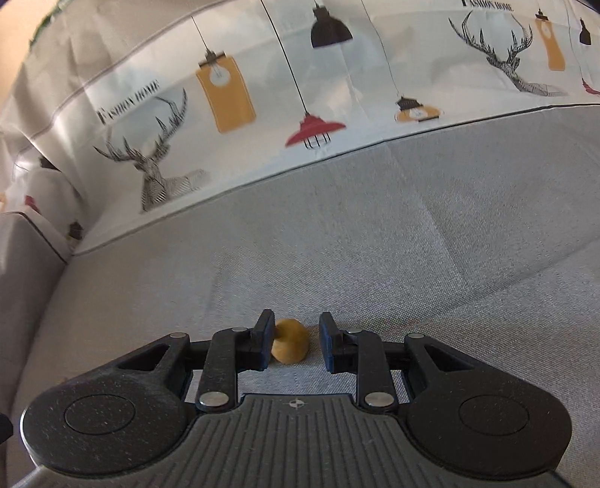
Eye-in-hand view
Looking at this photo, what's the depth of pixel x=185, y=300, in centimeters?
About 23.4 centimeters.

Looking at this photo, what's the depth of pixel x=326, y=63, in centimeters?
The depth is 31.9 centimeters.

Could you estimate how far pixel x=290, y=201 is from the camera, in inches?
Approximately 10.6 inches.

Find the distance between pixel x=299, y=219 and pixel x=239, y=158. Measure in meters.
roughly 0.162 meters

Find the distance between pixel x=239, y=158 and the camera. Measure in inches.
14.0 inches or so.

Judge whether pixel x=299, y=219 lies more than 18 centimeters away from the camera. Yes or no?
yes

